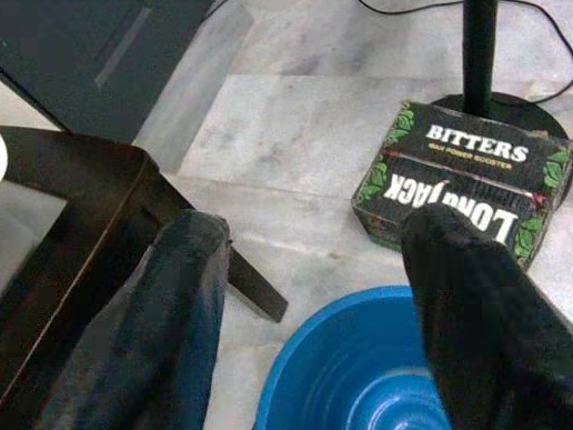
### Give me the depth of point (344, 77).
90.6 centimeters

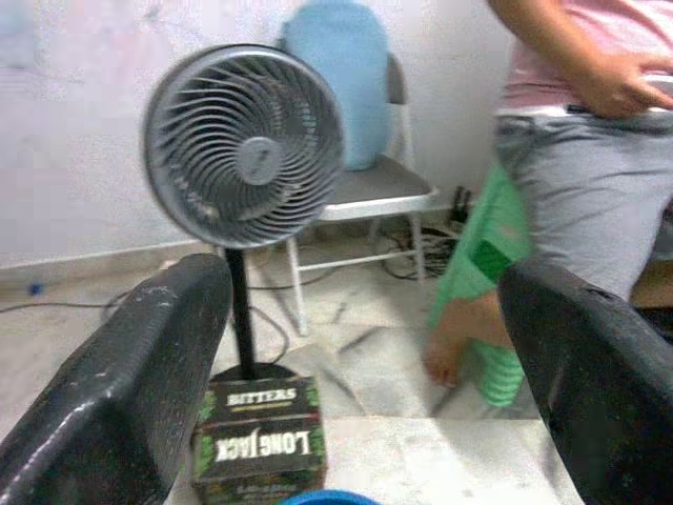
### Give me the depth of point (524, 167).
79.4 centimeters

